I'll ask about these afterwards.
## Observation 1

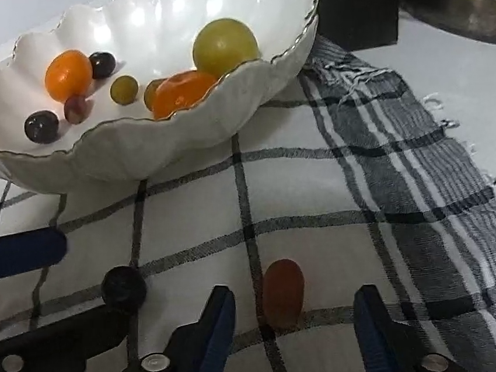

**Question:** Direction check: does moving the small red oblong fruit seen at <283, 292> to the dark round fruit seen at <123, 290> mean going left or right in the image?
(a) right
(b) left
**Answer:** b

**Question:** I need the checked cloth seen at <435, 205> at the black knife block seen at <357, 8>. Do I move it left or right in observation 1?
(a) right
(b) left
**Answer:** b

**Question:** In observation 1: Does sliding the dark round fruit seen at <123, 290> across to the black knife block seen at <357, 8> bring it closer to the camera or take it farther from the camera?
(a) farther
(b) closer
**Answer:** a

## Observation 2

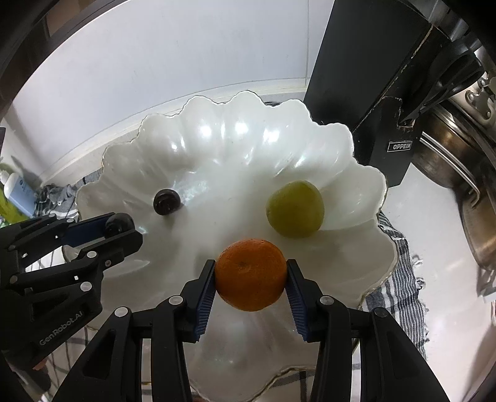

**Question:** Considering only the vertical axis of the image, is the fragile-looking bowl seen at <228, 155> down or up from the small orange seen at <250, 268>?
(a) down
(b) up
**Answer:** b

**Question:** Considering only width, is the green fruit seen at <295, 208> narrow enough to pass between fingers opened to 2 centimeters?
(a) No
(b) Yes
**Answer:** a

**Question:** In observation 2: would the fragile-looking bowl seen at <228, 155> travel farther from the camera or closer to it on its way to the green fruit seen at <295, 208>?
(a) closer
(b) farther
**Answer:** a

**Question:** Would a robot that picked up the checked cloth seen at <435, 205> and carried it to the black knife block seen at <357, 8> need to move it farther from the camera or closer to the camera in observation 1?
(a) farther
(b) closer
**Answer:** a

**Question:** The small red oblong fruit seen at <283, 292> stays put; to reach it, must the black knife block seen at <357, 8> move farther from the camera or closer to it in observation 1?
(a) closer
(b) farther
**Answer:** a

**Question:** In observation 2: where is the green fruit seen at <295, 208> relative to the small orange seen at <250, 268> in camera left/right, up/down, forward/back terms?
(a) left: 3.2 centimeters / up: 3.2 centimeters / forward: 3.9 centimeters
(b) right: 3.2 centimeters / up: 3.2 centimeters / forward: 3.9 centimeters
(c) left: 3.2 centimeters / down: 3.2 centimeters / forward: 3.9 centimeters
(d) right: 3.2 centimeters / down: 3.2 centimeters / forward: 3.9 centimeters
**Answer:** b

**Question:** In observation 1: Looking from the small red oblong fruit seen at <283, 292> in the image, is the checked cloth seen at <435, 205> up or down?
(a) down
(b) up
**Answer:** b

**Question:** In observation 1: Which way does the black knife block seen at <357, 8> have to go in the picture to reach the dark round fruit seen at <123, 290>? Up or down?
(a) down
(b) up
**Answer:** a

